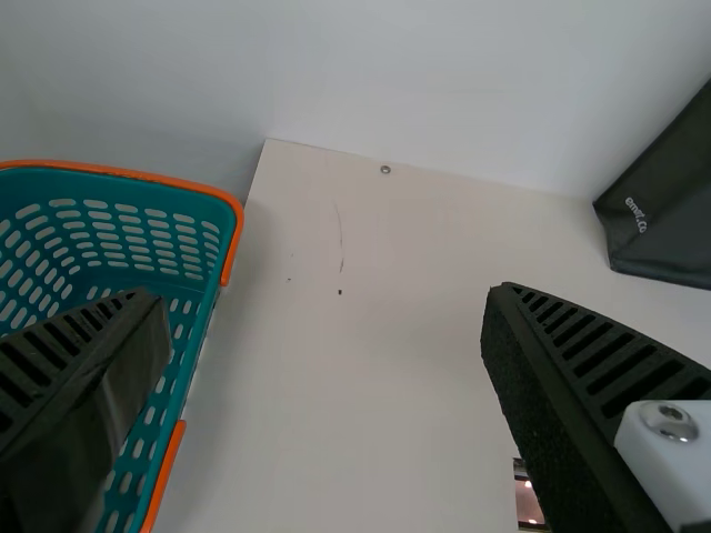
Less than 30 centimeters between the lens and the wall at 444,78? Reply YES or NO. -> NO.
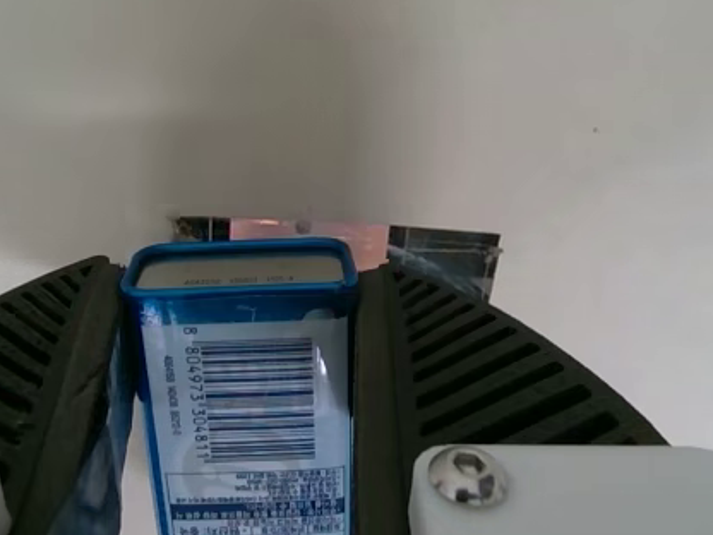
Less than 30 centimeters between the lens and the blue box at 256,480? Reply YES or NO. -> YES.
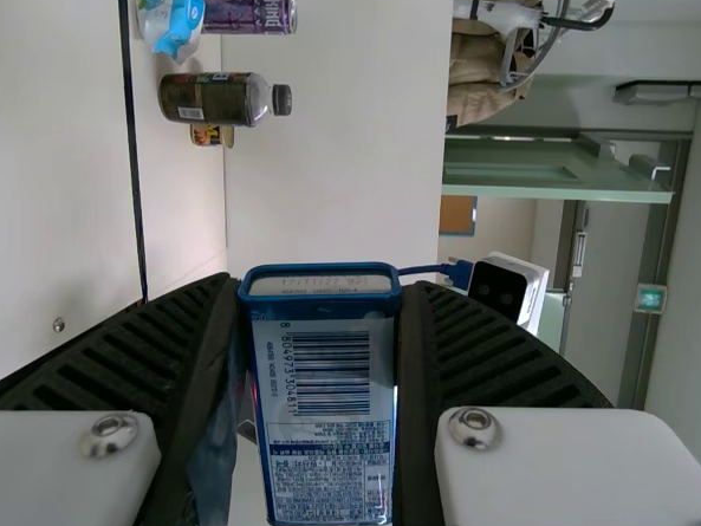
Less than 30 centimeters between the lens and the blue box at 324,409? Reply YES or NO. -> YES.
